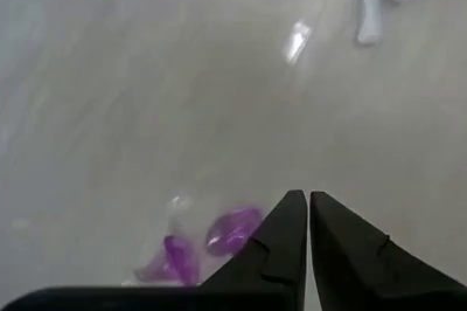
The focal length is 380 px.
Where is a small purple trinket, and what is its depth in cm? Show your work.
Position in the image: (232, 229)
Edges: (213, 254), (250, 206)
Apparent size = sqrt((250 - 213)^2 + (254 - 206)^2) = 61 px
Physical size ≈ 2.4 cm
Distance = focal length * physical size / apparent size = 380 * 2.4 / 61 = 15.0 cm
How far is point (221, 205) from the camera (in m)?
0.144
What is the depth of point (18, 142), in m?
0.128
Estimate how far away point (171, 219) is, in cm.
14.1
